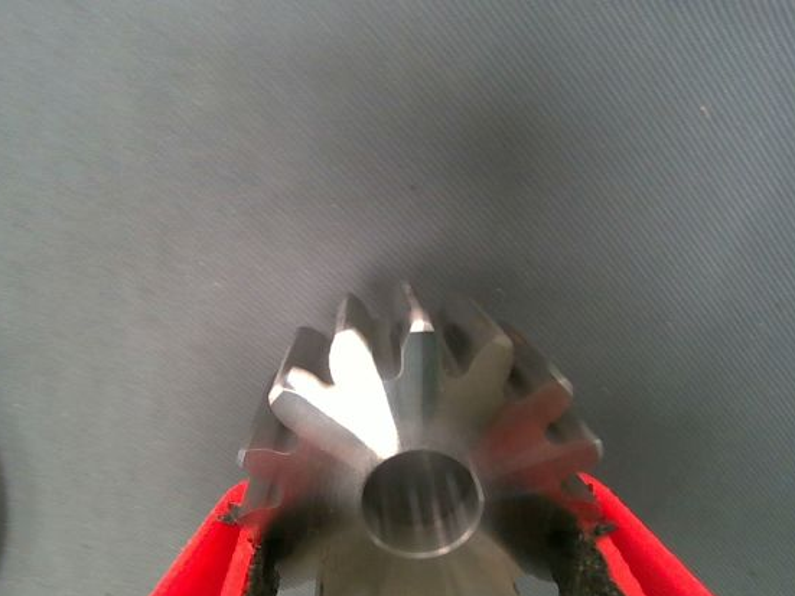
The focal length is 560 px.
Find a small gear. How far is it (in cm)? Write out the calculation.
Location: (403, 426)
Endpoints: (279, 369), (535, 568)
Apparent size = √((535 − 279)² + (568 − 369)²) = 324 px
Actual size ≈ 4.5 cm
Depth = focal length × actual size ÷ apparent size = 560 × 4.5 ÷ 324 = 7.8 cm
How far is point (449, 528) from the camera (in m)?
0.08
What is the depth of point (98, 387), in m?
0.12
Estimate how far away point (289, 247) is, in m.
0.12
